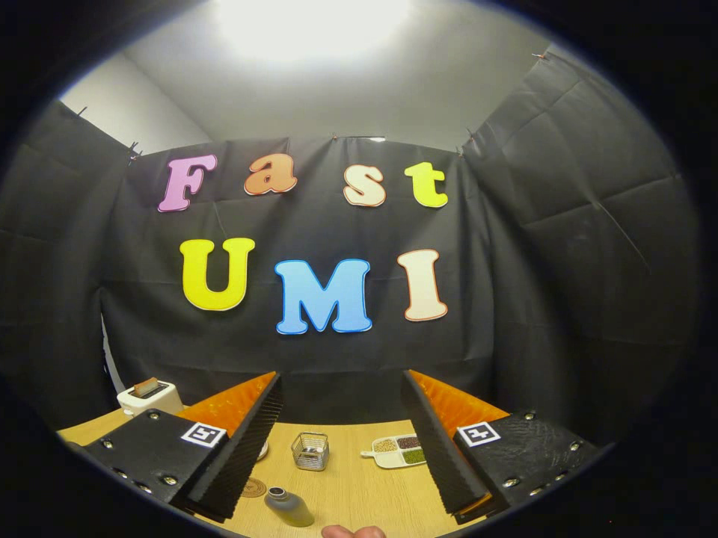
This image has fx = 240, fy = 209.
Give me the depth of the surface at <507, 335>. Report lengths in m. Approximately 0.760 m
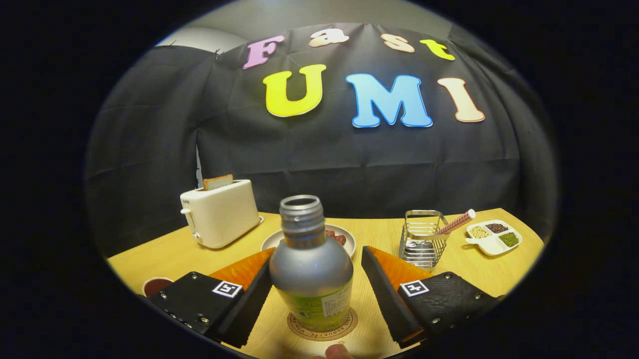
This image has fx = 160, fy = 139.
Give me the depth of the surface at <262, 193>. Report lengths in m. Approximately 0.733 m
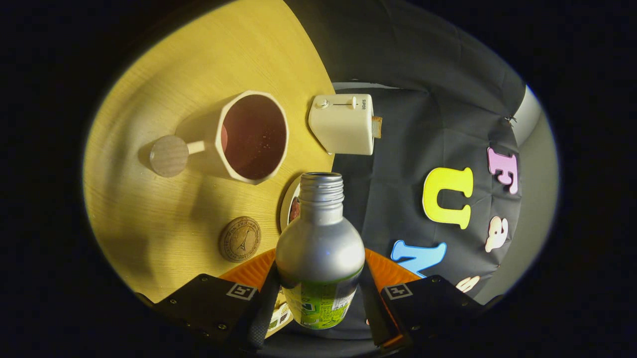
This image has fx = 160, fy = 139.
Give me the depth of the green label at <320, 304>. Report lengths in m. Approximately 0.090 m
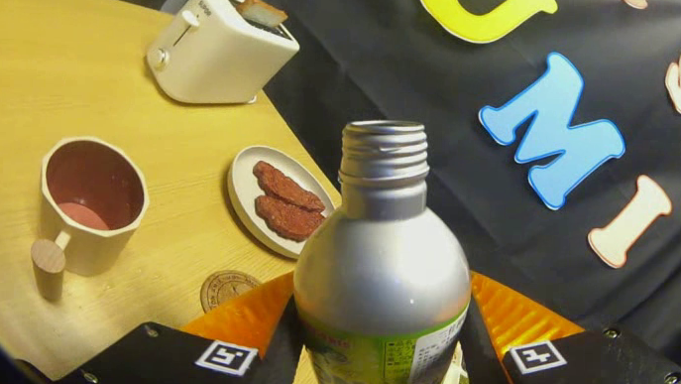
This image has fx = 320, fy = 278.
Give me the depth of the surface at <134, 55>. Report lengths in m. Approximately 0.427 m
